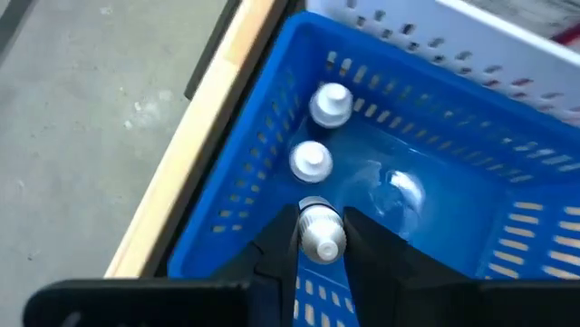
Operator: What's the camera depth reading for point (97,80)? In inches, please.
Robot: 39.7
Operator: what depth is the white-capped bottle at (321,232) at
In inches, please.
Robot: 3.5
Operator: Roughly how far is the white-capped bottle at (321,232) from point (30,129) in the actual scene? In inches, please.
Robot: 50.6
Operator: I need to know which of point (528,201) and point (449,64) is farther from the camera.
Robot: point (528,201)
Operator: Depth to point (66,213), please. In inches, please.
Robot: 37.8
